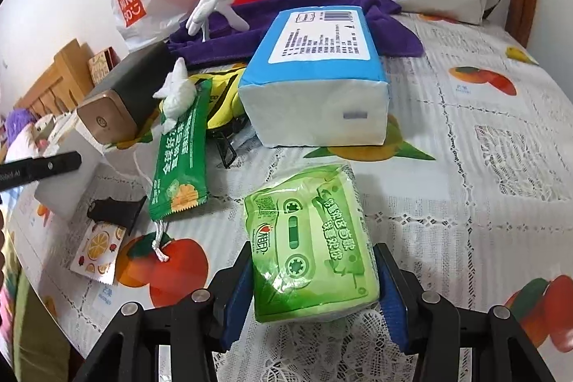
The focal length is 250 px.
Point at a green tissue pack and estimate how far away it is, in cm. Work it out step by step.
Pixel: (310, 245)
Opposite edges: (252, 254), (368, 236)
Size in the image = √((368 − 252)² + (254 − 236)²) = 117 px
Physical size ≈ 5.0 cm
Distance = focal length × physical size ÷ size in the image = 250 × 5.0 ÷ 117 = 10.7 cm
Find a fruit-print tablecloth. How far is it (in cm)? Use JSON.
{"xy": [514, 192], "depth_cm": 13.3}
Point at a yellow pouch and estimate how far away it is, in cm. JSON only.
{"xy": [223, 98], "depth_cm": 18.7}
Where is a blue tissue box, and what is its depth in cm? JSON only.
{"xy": [317, 78], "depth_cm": 13.0}
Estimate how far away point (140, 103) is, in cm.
21.4
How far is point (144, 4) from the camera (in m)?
0.328
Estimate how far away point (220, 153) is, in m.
0.173
